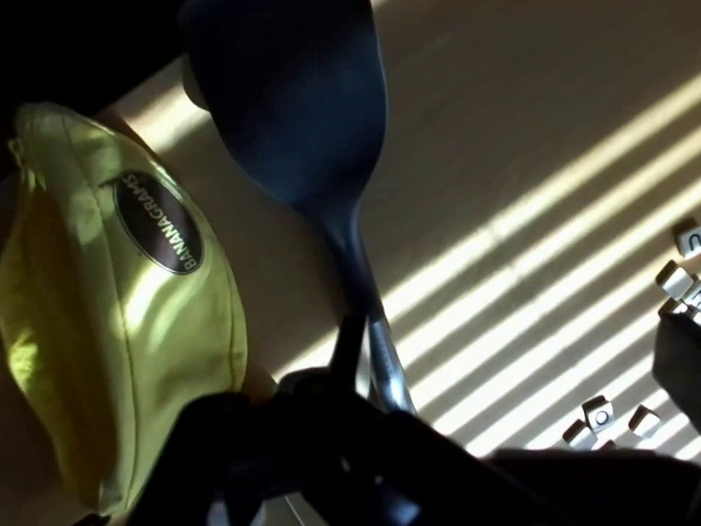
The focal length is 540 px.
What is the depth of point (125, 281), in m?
0.243
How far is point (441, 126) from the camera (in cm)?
30.6
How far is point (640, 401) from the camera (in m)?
0.386
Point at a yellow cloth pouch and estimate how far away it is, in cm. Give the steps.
Pixel: (117, 305)
Edge pixels: (3, 342), (215, 237)
Size in pixels = √((215 − 3)² + (342 − 237)²) = 237 px
Physical size ≈ 11.3 cm
Depth = focal length × physical size / size in pixels = 540 × 11.3 / 237 = 25.7 cm
